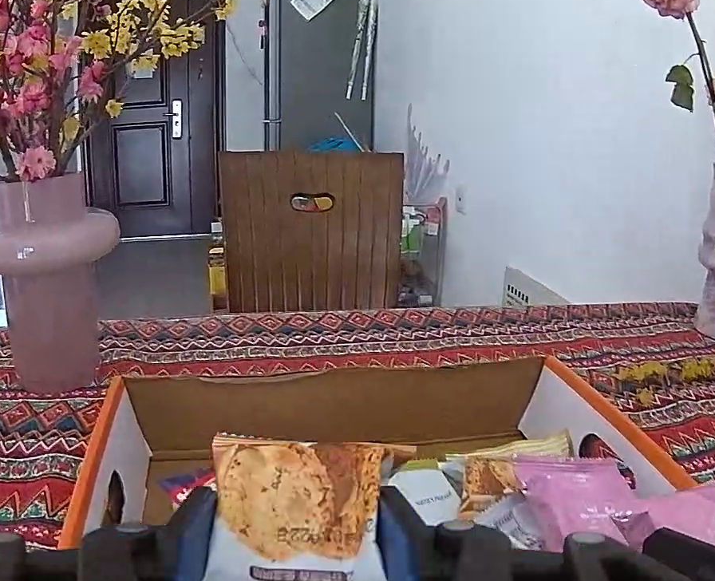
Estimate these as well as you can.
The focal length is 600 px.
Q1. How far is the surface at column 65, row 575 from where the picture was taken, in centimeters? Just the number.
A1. 8.4

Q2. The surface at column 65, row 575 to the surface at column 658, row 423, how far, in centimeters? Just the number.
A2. 53.4

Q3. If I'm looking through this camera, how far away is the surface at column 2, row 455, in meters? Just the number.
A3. 0.393

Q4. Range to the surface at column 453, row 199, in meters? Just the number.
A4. 2.132

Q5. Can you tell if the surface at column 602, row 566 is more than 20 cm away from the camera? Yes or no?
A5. no

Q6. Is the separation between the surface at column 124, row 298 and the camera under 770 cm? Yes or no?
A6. yes

